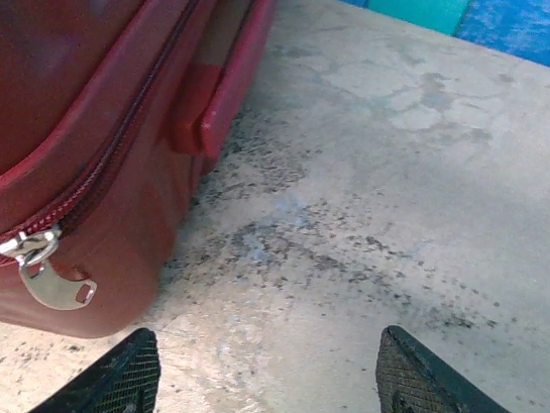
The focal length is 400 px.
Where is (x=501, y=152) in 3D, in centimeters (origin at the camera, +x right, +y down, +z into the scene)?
(17.2, -4.1, 30.5)

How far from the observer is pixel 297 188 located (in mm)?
277

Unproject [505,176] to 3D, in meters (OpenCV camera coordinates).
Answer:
(0.168, -0.022, 0.292)

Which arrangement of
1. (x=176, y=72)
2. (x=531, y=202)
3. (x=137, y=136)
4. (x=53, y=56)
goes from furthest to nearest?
(x=531, y=202)
(x=176, y=72)
(x=137, y=136)
(x=53, y=56)

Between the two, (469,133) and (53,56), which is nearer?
(53,56)

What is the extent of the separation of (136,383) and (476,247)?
23.9 centimetres

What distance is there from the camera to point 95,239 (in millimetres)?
128

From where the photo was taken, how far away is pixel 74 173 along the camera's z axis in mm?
108

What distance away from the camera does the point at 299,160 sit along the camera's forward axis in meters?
0.291

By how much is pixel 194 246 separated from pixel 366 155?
144mm

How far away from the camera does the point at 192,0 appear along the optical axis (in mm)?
173

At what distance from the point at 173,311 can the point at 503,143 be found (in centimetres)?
27.3

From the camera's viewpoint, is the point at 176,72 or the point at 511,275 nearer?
the point at 176,72

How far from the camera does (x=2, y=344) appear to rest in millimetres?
208

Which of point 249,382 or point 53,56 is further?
point 249,382

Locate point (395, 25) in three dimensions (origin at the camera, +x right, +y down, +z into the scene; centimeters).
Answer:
(11.7, -17.7, 39.2)

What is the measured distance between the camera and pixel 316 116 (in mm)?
317

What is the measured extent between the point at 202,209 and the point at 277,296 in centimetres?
7.7

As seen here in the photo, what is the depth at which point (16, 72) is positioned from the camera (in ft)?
0.286

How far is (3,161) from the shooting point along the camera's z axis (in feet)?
0.297

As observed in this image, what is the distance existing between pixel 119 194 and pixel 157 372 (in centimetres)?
6.2

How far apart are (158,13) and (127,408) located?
0.421 feet

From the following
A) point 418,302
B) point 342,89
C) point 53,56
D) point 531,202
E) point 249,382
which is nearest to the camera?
point 53,56
